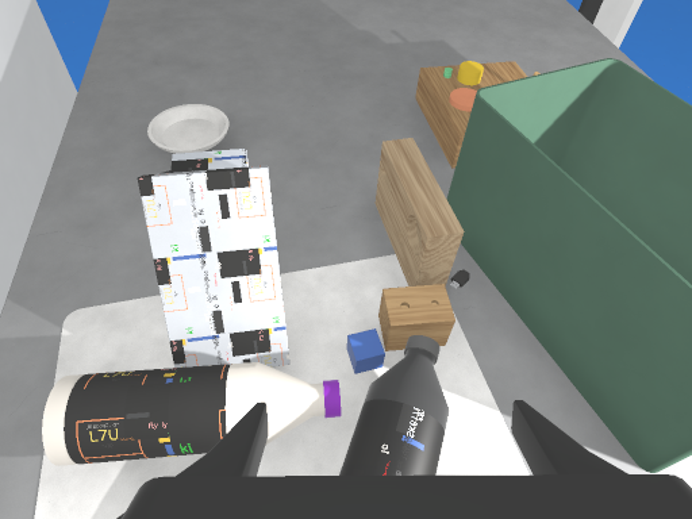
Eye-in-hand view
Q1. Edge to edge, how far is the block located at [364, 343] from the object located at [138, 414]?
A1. 2.9 cm.

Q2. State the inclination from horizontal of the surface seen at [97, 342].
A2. 0°.

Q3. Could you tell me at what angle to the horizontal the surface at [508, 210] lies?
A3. 90°.

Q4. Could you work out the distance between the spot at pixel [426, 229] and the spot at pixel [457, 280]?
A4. 10.2 cm.

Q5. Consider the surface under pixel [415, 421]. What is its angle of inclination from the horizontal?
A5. 14°.

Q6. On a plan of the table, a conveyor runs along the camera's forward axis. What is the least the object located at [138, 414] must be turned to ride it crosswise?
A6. 6°.

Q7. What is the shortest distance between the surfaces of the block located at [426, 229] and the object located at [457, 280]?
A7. 0.8 cm.

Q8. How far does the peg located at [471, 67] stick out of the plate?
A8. 1.9 cm.

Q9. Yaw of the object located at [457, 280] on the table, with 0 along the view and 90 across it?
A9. 39°.

